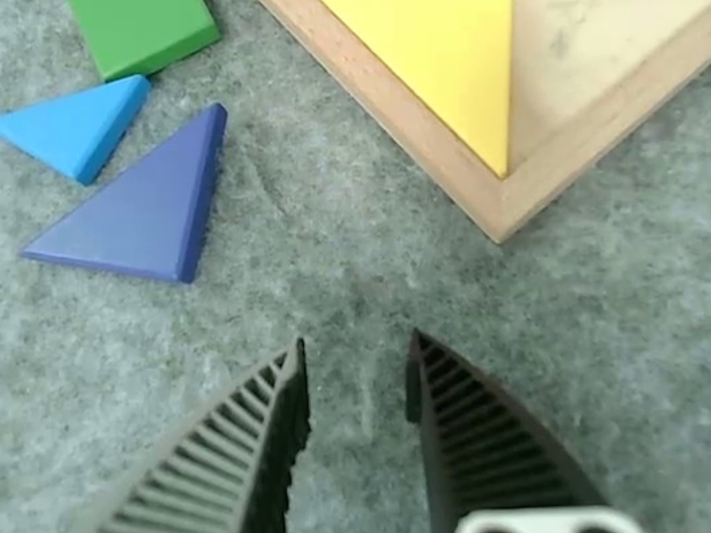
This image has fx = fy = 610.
How far away from the viewer does the point at 451,233 sit in inches?

6 inches

The point at 284,401 from the point at 540,237, distance in inches?

3 inches

The point at 284,401 vs the point at 540,237, which is nearer the lens?

the point at 284,401

